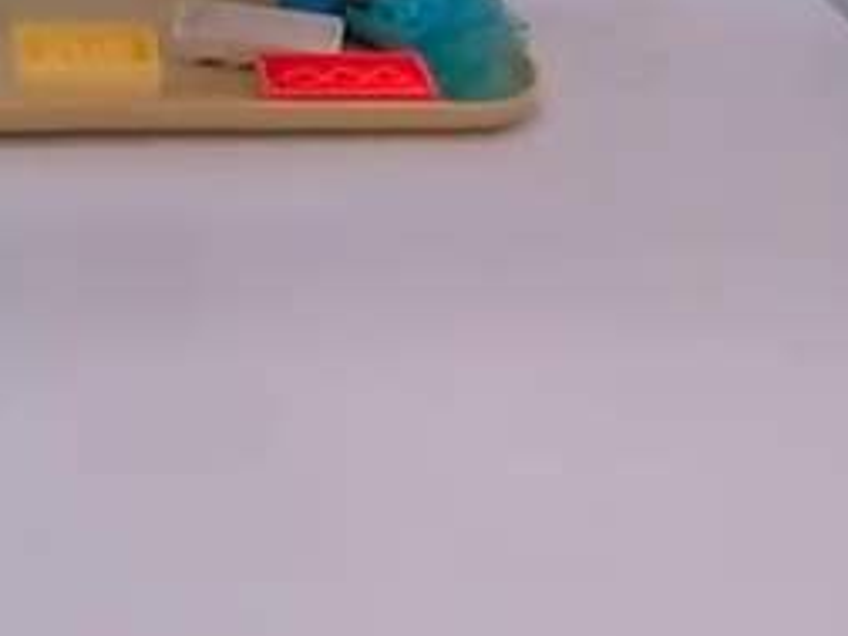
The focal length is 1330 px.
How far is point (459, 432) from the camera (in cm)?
37.6
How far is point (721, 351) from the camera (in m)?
0.427
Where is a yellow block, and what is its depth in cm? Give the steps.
Pixel: (92, 52)
Edge pixels: (13, 52), (154, 60)
Apparent size = √((154 − 13)² + (60 − 52)²) = 141 px
Physical size ≈ 4.7 cm
Depth = focal length × physical size ÷ apparent size = 1330 × 4.7 ÷ 141 = 44.3 cm
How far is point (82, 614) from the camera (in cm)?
30.8
